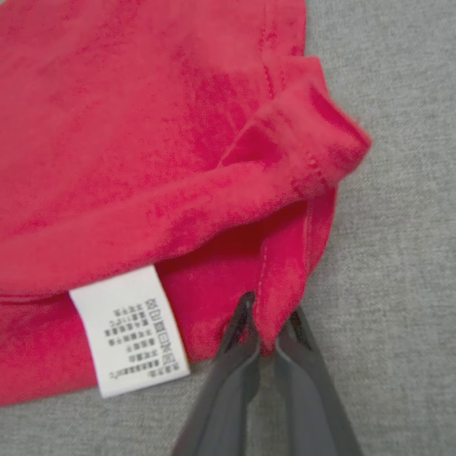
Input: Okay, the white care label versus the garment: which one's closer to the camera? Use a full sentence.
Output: Out of the white care label and the garment, closest to the camera is the white care label.
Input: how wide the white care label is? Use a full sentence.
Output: A grasp on the white care label requires a jaw opening of about 0.024 m.
